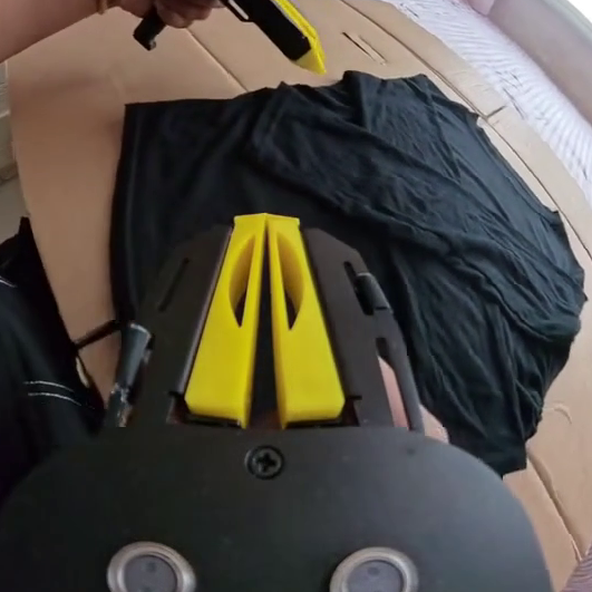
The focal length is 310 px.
<question>The spot at [311, 341] or the spot at [7, 382]: which one is nearer the camera?</question>
<answer>spot at [311, 341]</answer>
<question>Where along the depth axis is the spot at [167, 416], counting from the camera? Use millimeters. Number only.</question>
<answer>61</answer>
<question>Identify whichever of the spot at [369, 225] and the spot at [341, 351] lies farther from the camera.</question>
<answer>spot at [369, 225]</answer>
<question>Estimate the distance between the camera and the spot at [25, 304]. Use millimeters. Number only.</question>
<answer>230</answer>
<question>If I'm looking through this camera, how far away is the spot at [152, 187]? Use millimeters. Number only.</question>
<answer>285</answer>
